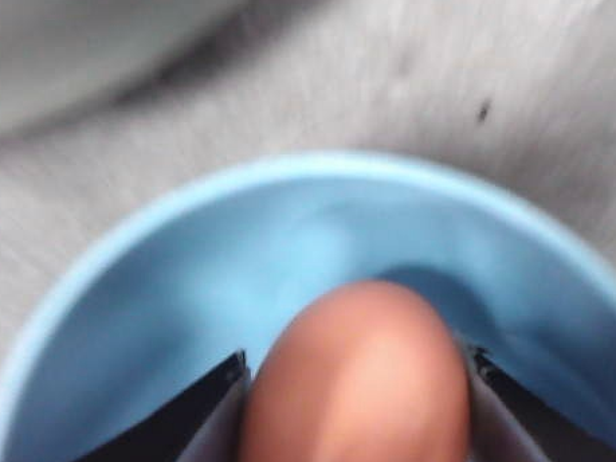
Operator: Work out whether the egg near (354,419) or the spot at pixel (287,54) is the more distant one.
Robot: the spot at pixel (287,54)
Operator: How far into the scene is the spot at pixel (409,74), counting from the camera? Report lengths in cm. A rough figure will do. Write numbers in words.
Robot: sixteen centimetres
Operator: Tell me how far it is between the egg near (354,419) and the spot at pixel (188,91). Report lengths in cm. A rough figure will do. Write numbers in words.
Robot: eleven centimetres
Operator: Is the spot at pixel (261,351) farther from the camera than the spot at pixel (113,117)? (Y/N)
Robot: N
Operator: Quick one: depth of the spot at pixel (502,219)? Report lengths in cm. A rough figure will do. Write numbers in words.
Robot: ten centimetres
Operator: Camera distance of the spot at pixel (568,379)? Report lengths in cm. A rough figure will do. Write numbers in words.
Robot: twelve centimetres
